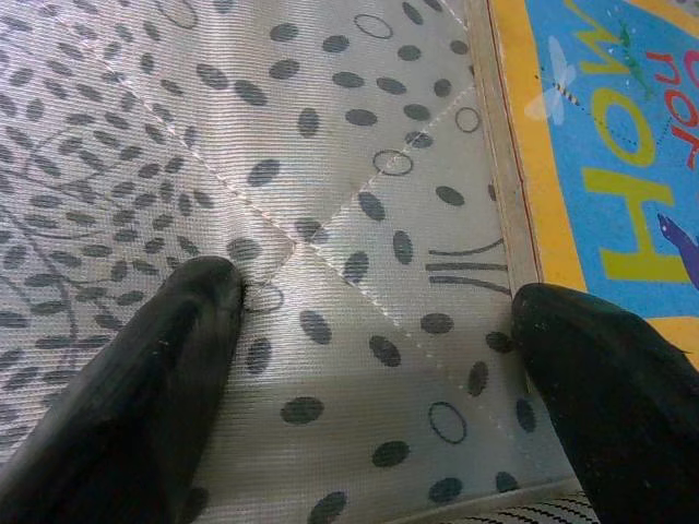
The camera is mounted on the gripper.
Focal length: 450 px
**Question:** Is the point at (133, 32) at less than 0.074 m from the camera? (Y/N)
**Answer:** N

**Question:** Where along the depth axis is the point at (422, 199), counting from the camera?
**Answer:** 0.117 m

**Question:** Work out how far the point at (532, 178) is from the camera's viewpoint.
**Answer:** 0.127 m

